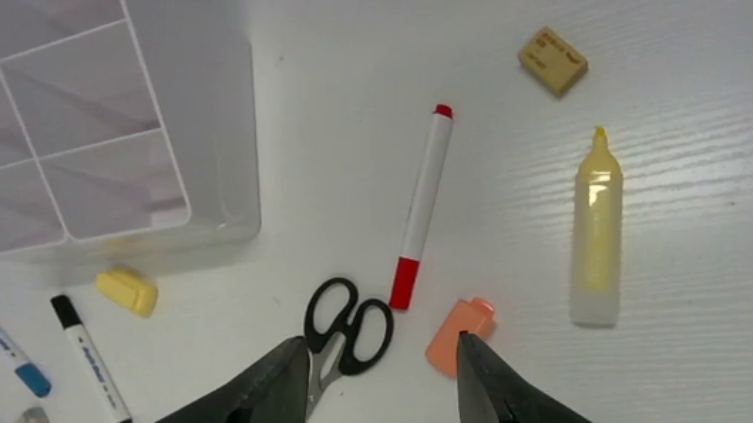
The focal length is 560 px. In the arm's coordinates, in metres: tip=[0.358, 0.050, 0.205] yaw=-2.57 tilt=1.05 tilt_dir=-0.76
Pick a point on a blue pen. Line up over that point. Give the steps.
Blue pen: pixel (26, 371)
Going straight down, the gripper lands at: (516, 348)
Error right in the image ≈ -0.393 m
Error up in the image ≈ -0.016 m
Image right, in the arm's axes = (cos(yaw), sin(yaw)) = (cos(-2.57), sin(-2.57)) = (-0.841, -0.541)
Image up, in the arm's axes = (-sin(yaw), cos(yaw)) = (0.541, -0.841)
Move = error right × image right + error up × image up = -0.393 × (-0.841, -0.541) + (-0.016) × (0.541, -0.841) = (0.322, 0.226) m
Goal = tip + move = (0.358, 0.050) + (0.322, 0.226) = (0.680, 0.276) m
Length of the move = √(0.322² + 0.226²) = 0.393 m
Lined up to begin with (within 0.02 m)? 0.393 ≥ 0.02, so no
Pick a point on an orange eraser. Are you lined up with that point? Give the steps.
Orange eraser: pixel (470, 316)
Going straight down, the gripper lands at: (516, 348)
Error right in the image ≈ -0.022 m
Error up in the image ≈ 0.018 m
Image right, in the arm's axes = (cos(yaw), sin(yaw)) = (cos(-2.57), sin(-2.57)) = (-0.841, -0.541)
Image up, in the arm's axes = (-sin(yaw), cos(yaw)) = (0.541, -0.841)
Move = error right × image right + error up × image up = -0.022 × (-0.841, -0.541) + 0.018 × (0.541, -0.841) = (0.028, -0.003) m
Goal = tip + move = (0.358, 0.050) + (0.028, -0.003) = (0.386, 0.047) m
Length of the move = √(0.028² + (-0.003)²) = 0.028 m
Lined up (within 0.02 m)? 0.028 ≥ 0.02, so no
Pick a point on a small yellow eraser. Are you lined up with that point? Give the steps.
Small yellow eraser: pixel (555, 63)
Going straight down, the gripper lands at: (516, 348)
Error right in the image ≈ 0.032 m
Error up in the image ≈ 0.153 m
Image right, in the arm's axes = (cos(yaw), sin(yaw)) = (cos(-2.57), sin(-2.57)) = (-0.841, -0.541)
Image up, in the arm's axes = (-sin(yaw), cos(yaw)) = (0.541, -0.841)
Move = error right × image right + error up × image up = 0.032 × (-0.841, -0.541) + 0.153 × (0.541, -0.841) = (0.056, -0.146) m
Goal = tip + move = (0.358, 0.050) + (0.056, -0.146) = (0.414, -0.096) m
Length of the move = √(0.056² + (-0.146)²) = 0.156 m
Lined up (within 0.02 m)? 0.156 ≥ 0.02, so no
